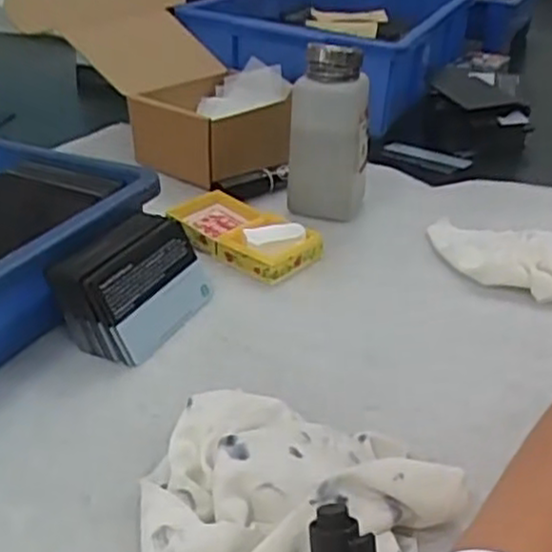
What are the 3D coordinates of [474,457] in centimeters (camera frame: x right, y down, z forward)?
(9.7, 8.8, 35.2)

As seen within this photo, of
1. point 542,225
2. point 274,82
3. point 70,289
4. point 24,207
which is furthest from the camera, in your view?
point 274,82

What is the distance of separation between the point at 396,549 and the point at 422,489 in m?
0.029

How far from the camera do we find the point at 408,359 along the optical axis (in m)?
0.421

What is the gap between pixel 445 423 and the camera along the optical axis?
1.241ft

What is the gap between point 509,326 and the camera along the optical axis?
448 millimetres

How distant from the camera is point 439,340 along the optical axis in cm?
43.6

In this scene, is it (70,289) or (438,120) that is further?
(438,120)

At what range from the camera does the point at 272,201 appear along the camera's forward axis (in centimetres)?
60.9

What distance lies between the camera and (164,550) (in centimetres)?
28.6

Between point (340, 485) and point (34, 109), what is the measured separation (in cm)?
69.7

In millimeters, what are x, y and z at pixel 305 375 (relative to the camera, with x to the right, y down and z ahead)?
(16, 56, 409)

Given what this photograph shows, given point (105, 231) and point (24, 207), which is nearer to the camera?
point (105, 231)

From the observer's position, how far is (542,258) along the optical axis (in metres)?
0.487

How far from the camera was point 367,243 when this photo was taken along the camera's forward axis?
0.542 meters

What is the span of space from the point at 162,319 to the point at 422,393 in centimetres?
15.4

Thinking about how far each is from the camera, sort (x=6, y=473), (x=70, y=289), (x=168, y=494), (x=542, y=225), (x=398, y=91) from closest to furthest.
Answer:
(x=168, y=494)
(x=6, y=473)
(x=70, y=289)
(x=542, y=225)
(x=398, y=91)

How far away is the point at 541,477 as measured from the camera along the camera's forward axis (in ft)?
0.925

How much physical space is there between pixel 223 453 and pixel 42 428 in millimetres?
105

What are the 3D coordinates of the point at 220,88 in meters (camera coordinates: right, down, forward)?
(-0.050, -0.171, 0.682)

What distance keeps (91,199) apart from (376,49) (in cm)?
33.2

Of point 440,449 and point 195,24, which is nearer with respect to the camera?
point 440,449

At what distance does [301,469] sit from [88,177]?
264 mm
